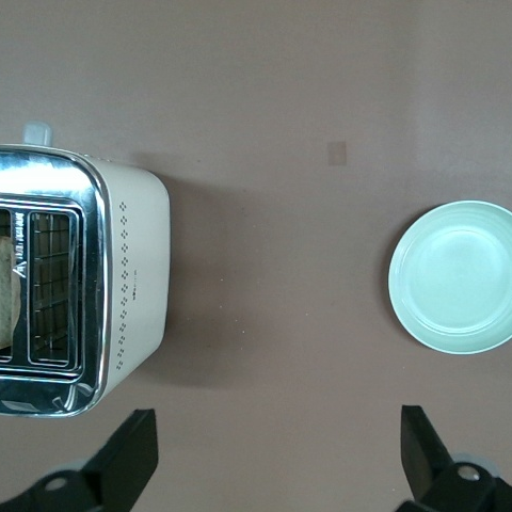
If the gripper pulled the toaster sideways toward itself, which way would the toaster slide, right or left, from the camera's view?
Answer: right
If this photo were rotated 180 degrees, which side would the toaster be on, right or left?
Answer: right
